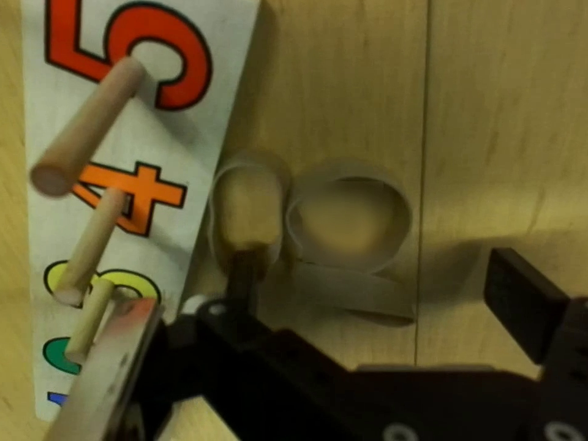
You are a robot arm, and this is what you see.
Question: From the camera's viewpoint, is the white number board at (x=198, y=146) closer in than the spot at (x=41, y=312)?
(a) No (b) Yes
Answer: (b)

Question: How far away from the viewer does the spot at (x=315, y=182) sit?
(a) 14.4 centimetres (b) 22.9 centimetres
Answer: (a)

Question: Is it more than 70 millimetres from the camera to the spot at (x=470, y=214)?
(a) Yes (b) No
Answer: (a)

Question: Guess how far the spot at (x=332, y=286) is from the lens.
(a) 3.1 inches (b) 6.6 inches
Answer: (b)

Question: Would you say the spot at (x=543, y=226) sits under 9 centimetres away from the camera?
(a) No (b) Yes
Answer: (a)

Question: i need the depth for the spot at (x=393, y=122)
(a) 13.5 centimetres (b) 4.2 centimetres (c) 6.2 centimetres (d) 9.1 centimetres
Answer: (a)

